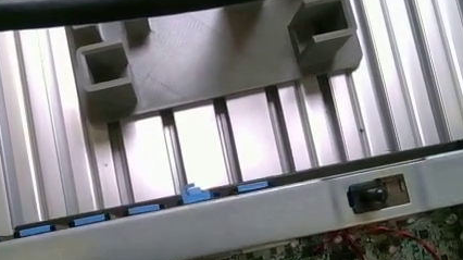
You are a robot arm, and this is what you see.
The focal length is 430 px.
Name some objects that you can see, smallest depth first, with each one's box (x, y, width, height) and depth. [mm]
blue plastic clip: [182, 183, 32, 22]; 166 mm
gray plastic bracket: [77, 41, 60, 82]; 268 mm

